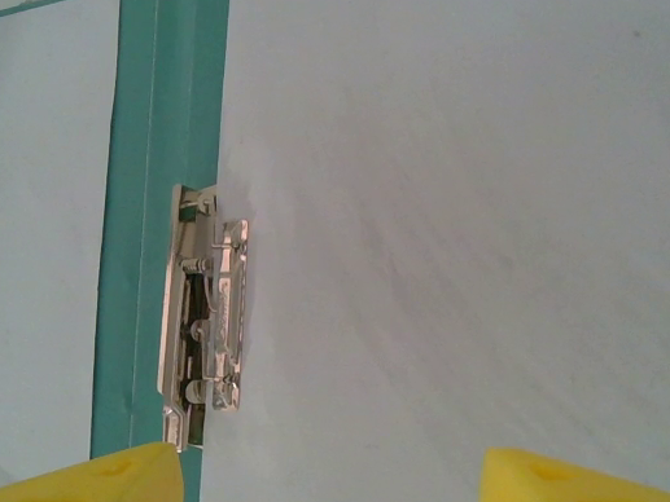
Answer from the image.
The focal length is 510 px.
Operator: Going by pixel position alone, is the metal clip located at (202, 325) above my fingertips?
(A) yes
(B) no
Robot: (A) yes
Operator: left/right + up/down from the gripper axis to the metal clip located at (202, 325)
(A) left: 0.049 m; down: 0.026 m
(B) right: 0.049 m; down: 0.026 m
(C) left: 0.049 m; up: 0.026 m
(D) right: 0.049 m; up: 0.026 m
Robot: (A) left: 0.049 m; down: 0.026 m
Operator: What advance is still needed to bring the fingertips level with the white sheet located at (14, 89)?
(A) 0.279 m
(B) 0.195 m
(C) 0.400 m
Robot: (B) 0.195 m
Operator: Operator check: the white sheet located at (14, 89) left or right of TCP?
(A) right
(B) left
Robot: (B) left
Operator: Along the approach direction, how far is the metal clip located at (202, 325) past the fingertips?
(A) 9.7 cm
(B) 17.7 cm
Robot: (A) 9.7 cm
